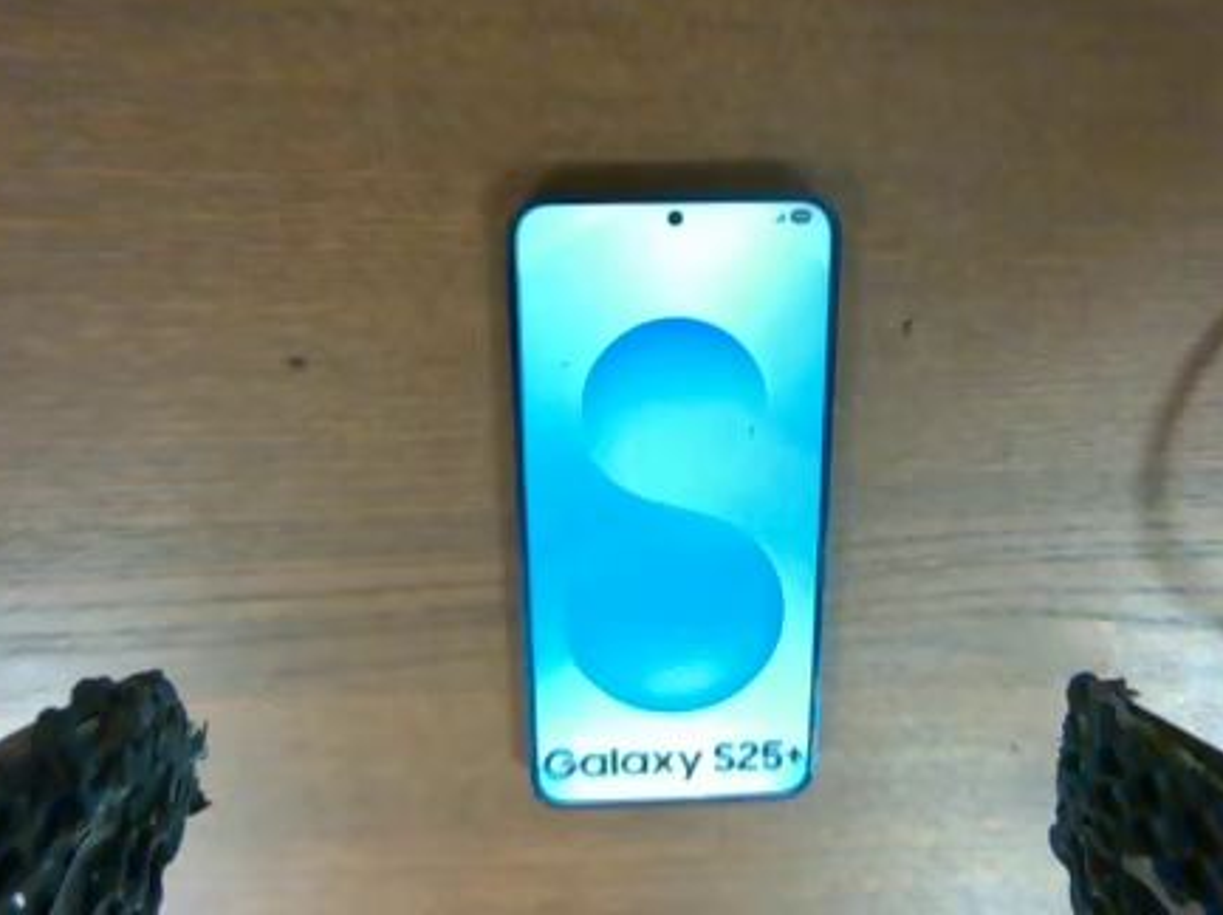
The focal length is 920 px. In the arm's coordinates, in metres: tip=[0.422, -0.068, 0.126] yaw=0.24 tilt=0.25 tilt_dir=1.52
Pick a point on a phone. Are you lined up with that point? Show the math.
Phone: at (676, 292)
Going straight down, the gripper lands at: (600, 439)
Gap right in the image ≈ 0.018 m
Gap up in the image ≈ 0.035 m
Image right, in the arm's axes = (cos(yaw), sin(yaw)) = (cos(0.24), sin(0.24)) = (0.971, 0.238)
Image up, in the arm's axes = (-sin(yaw), cos(yaw)) = (-0.238, 0.971)
Move = gap right · image right + gap up · image up = 0.018 · (0.971, 0.238) + 0.035 · (-0.238, 0.971) = (0.009, 0.038) m
Goal = tip + move = (0.422, -0.068) + (0.009, 0.038) = (0.431, -0.030) m
Distance to move = √(0.009² + 0.038²) = 0.039 m
Lined up (within 0.02 m)? 0.039 ≥ 0.02, so no
